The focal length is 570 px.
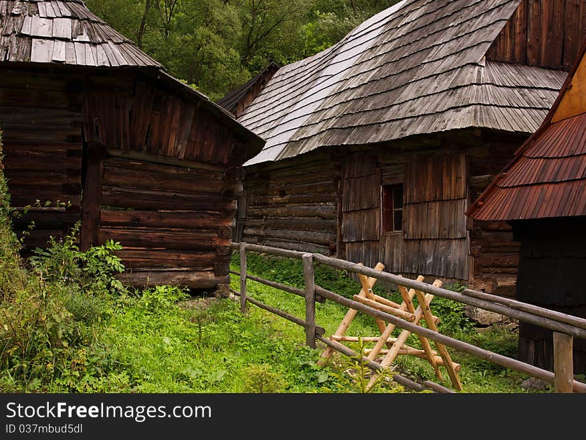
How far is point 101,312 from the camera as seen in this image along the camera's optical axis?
5574 mm

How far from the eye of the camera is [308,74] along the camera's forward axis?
19078mm

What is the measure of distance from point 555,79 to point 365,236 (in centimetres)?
456

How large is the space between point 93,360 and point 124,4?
28351 millimetres

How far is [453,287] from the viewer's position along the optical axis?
951 centimetres

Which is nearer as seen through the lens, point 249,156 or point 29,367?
point 29,367

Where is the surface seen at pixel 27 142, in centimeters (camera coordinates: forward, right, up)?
(734, -340, 99)

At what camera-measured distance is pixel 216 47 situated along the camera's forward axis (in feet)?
92.6

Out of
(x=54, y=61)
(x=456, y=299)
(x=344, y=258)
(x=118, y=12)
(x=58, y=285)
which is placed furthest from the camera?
(x=118, y=12)

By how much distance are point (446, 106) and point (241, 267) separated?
176 inches

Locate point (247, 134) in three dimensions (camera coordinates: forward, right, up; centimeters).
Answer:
(844, -66, 125)

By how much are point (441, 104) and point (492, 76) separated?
1034mm

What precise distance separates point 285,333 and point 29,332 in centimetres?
296

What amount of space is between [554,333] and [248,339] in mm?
3500

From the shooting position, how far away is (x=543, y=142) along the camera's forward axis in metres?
6.95

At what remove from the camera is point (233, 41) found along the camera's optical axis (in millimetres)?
29656

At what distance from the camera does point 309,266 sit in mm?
5871

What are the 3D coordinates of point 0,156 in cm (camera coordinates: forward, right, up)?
(575, -294, 64)

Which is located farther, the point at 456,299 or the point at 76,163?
the point at 76,163

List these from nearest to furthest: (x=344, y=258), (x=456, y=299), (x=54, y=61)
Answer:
1. (x=456, y=299)
2. (x=54, y=61)
3. (x=344, y=258)

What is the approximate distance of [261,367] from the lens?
436cm

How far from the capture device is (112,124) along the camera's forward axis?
7641mm

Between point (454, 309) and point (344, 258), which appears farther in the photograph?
point (344, 258)
